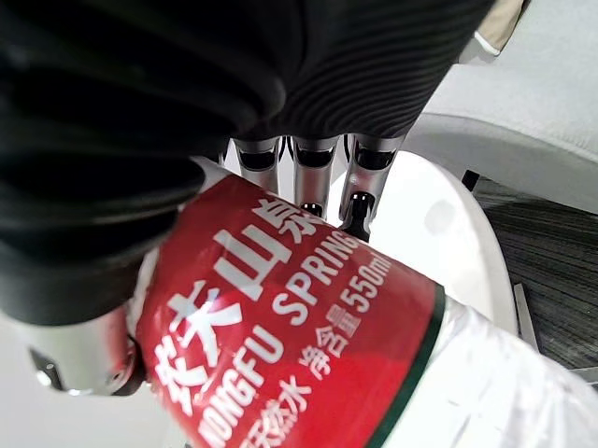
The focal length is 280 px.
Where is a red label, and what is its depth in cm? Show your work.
Position in the image: (283, 333)
Endpoints: (153, 278), (401, 407)
Apparent size = sqrt((401 - 153)^2 + (407 - 278)^2) = 280 px
True size: about 6.6 cm
Distance = focal length * true size / apparent size = 280 * 6.6 / 280 = 6.6 cm
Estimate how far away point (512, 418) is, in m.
0.060
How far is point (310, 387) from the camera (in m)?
0.061
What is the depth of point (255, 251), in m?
0.074
